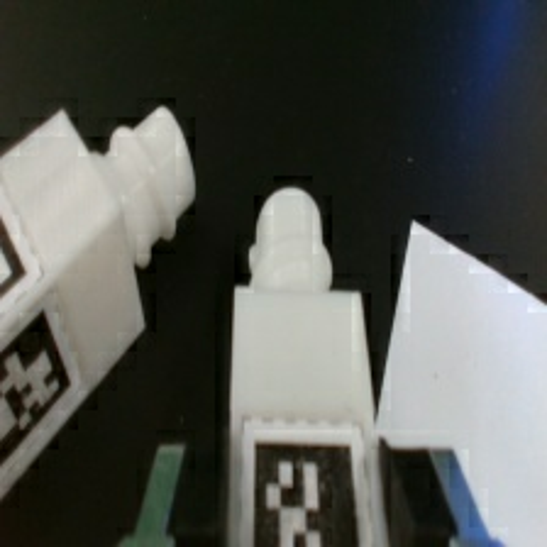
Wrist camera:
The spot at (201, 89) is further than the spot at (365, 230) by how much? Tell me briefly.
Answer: The front-to-back separation from the spot at (365, 230) back to the spot at (201, 89) is 23 millimetres.
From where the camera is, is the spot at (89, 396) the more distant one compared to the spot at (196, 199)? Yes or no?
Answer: no
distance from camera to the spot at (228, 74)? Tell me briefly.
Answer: Along the camera's viewing axis, the spot at (228, 74) is 173 millimetres out.
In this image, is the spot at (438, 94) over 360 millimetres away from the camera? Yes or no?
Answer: no
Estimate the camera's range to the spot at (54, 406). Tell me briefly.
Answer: The spot at (54, 406) appears at a camera distance of 104 millimetres.
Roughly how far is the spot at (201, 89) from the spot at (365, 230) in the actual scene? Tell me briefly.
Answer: The spot at (365, 230) lies at a distance from the spot at (201, 89) of about 78 millimetres.
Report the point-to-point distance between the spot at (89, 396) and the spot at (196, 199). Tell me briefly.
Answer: The real-world distance between the spot at (89, 396) and the spot at (196, 199) is approximately 54 millimetres.
